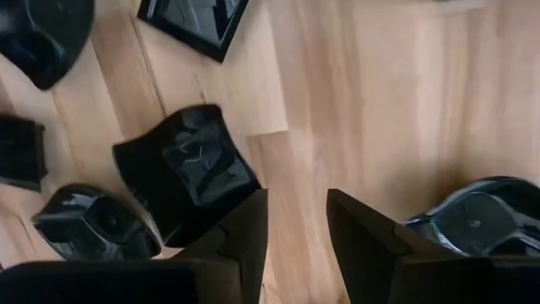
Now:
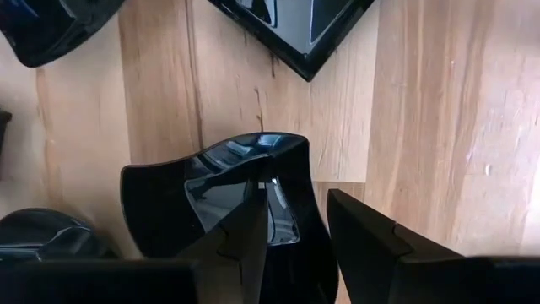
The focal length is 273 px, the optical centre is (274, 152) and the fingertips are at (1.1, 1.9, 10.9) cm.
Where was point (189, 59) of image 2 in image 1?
[145, 64]
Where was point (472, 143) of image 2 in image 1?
[361, 85]
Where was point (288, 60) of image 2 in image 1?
[206, 51]
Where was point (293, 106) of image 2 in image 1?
[222, 82]
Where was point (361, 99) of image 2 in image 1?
[270, 66]
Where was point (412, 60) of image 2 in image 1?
[300, 31]
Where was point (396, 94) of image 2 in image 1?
[294, 58]
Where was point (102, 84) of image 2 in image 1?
[94, 94]
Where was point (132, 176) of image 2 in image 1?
[120, 150]
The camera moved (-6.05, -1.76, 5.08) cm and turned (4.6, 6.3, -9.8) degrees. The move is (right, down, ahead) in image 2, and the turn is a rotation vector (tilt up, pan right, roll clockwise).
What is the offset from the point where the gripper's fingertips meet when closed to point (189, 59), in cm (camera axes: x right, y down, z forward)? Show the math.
Match in image 1: (145, 64)
Lens distortion: small
With the camera's turn undone = (145, 64) rotated by (-4.6, -6.3, 9.8) degrees = (126, 60)
Parallax in x = 126 - 189 = -63 px
Pixels from centre = 126 - 274 = -148 px
Depth = (focal length × move right - pixels from centre × move ahead) / parallax = (273 × (-6.05) - (-148) × 5.08) / (-63) = (-1651.65 - (-751.84)) / (-63) = -899.81 / (-63) = 14.3 cm
Right of the camera = (x - centre x) × depth / focal length = (189 - 274) × 14.3 / 273 = -4.5 cm
Down from the camera = (y - centre y) × depth / focal length = (59 - 152) × 14.3 / 273 = -4.9 cm
From the fingertips = (right, down, depth) - fingertips = (-4.5, -4.9, 14.3) - (1.1, 1.9, 10.9) = (-5.6, -6.8, 3.4) cm
Is that point where the fingertips would close? no
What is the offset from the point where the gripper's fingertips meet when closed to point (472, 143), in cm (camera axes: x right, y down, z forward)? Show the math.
Match in image 1: (361, 85)
Lens distortion: small
With the camera's turn undone = (361, 85) rotated by (-4.6, -6.3, 9.8) degrees = (336, 122)
Parallax in x = 336 - 472 = -136 px
Pixels from centre = 336 - 274 = 62 px
Depth = (focal length × move right - pixels from centre × move ahead) / parallax = (273 × (-6.05) - 62 × 5.08) / (-136) = (-1651.65 - 314.96) / (-136) = -1966.61 / (-136) = 14.5 cm
Right of the camera = (x - centre x) × depth / focal length = (472 - 274) × 14.5 / 273 = 10.5 cm
Down from the camera = (y - centre y) × depth / focal length = (143 - 152) × 14.5 / 273 = -0.5 cm
From the fingertips = (right, down, depth) - fingertips = (10.5, -0.5, 14.5) - (1.1, 1.9, 10.9) = (9.4, -2.4, 3.6) cm
Is that point where the fingertips would close? no
